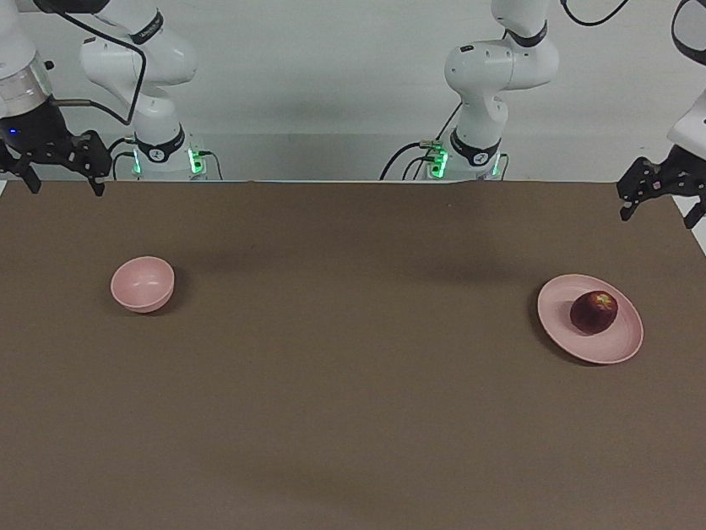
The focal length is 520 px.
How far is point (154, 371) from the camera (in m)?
0.948
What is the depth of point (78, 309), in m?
1.021
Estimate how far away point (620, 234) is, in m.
1.151
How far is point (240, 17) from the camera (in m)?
1.560
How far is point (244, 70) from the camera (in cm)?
170.4
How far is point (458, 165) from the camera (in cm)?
135.1
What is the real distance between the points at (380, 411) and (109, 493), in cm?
46.3
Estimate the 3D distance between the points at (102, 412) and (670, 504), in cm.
94.5
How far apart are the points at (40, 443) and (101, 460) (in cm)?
11.2
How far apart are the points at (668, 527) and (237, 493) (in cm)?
67.3
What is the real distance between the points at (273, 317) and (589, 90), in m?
1.480
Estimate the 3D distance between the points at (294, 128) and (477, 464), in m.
1.394
